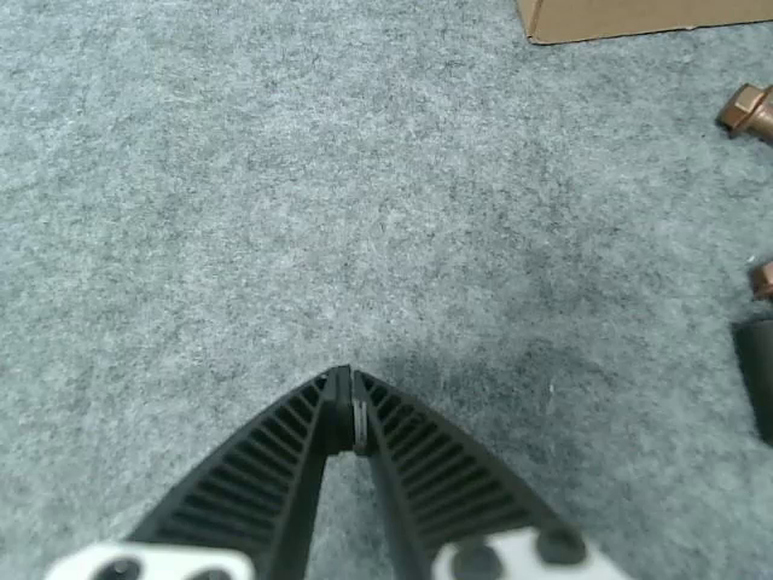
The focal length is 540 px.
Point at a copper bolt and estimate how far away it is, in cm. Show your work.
Location: (747, 111)
Edge pixels: (745, 131), (749, 85)
Span in the image = √((749 − 745)² + (131 − 85)²) = 46 px
Physical span ≈ 1.6 cm
Distance from the camera = focal length × physical span / span in the image = 540 × 1.6 / 46 = 18.8 cm
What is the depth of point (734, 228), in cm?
18.7
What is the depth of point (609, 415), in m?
0.162
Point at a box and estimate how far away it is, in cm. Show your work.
Location: (551, 21)
Edge pixels: (523, 21), (745, 21)
Span in the image = 745 − 523 = 222 px
Physical span ≈ 9.5 cm
Distance from the camera = focal length × physical span / span in the image = 540 × 9.5 / 222 = 23.1 cm
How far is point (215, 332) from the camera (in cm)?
17.4
